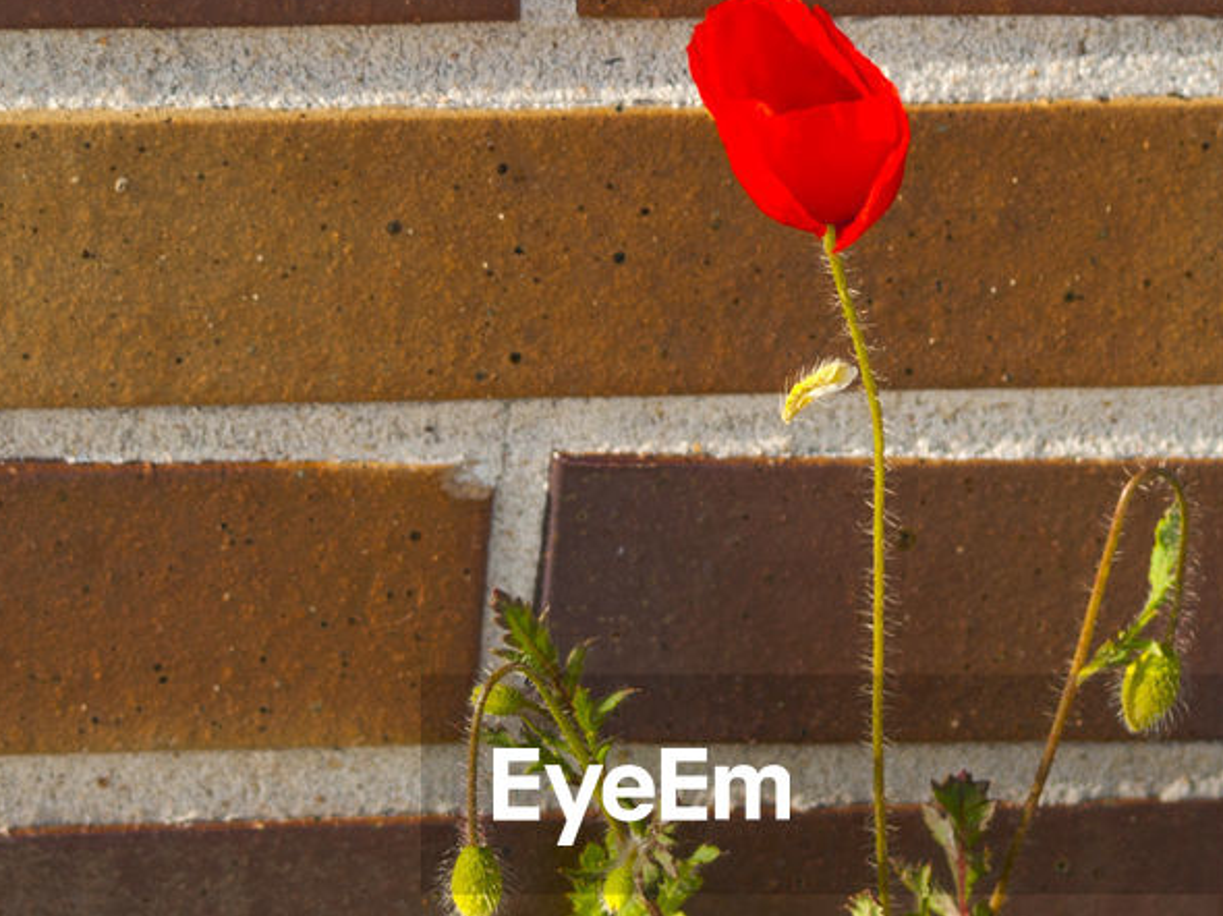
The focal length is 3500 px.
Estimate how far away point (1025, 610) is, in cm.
57.8
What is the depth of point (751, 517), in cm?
57.1
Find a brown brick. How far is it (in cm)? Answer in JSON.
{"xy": [513, 260], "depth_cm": 56.0}
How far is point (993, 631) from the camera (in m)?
0.58
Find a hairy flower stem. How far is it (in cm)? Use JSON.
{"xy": [877, 552], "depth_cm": 49.8}
